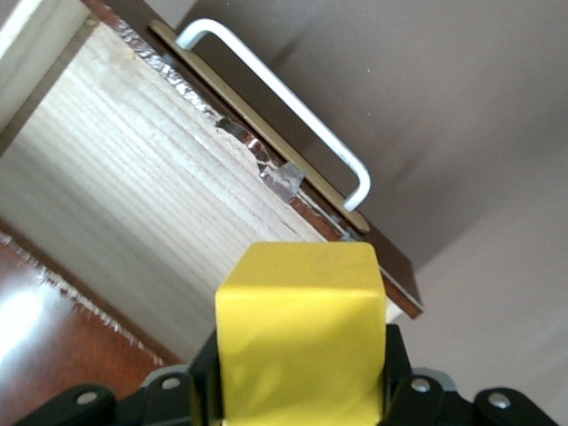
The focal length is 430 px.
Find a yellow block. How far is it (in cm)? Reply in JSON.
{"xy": [299, 305], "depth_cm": 12.1}
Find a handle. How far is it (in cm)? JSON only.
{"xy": [200, 27], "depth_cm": 28.6}
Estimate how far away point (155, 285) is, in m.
0.381
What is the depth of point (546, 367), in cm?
51.1
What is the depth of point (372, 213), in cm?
47.4
